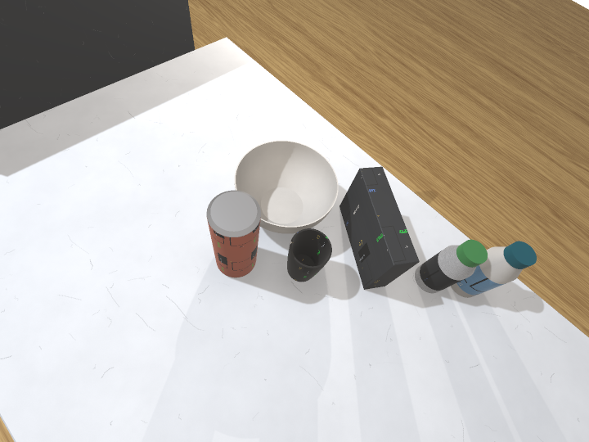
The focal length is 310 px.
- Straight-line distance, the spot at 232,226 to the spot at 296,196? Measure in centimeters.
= 19.8
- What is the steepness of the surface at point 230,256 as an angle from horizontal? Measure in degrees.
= 90
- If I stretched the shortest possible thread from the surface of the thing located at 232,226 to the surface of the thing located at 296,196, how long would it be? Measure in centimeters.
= 1.2
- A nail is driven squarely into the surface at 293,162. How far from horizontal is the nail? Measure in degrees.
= 29
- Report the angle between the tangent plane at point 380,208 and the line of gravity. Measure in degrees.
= 90
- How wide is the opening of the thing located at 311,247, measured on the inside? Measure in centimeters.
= 4.6
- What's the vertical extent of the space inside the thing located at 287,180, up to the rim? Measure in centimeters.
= 6.4
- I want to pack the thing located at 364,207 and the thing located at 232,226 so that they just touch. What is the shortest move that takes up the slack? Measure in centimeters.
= 13.9
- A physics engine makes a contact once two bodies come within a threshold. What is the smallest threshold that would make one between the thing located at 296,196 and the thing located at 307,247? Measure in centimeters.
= 0.7
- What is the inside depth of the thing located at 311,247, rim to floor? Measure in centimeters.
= 6.6
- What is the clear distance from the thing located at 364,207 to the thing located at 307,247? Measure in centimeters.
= 5.5
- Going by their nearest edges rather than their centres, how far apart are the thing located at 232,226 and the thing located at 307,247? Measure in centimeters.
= 3.7
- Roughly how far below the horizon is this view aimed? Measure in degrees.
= 61
